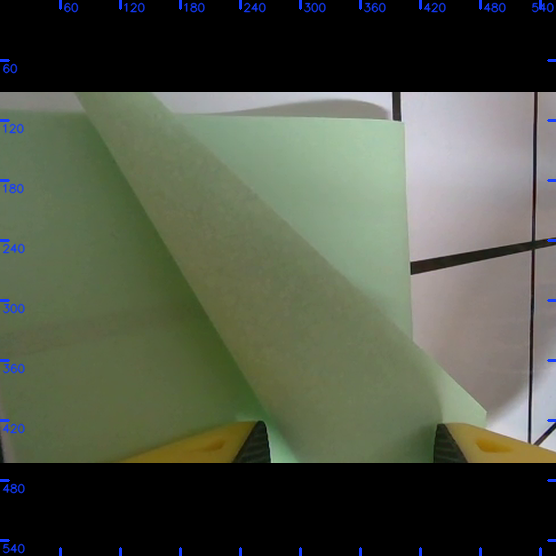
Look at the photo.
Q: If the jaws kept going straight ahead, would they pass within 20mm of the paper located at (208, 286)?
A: no
